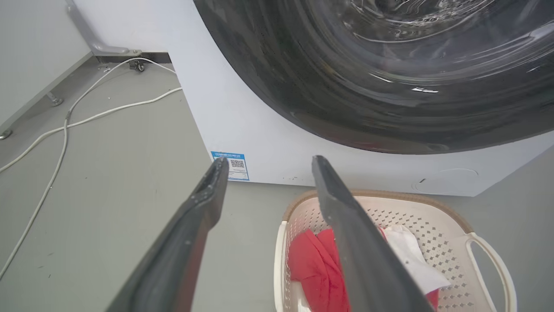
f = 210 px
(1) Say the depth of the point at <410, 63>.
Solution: 27.0 cm
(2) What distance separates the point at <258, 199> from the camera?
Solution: 54.6 cm
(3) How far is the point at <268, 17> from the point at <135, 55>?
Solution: 84.8 cm
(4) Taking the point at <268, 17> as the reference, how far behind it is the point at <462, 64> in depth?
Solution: 4.1 cm
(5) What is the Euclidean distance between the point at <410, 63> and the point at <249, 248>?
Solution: 45.5 cm
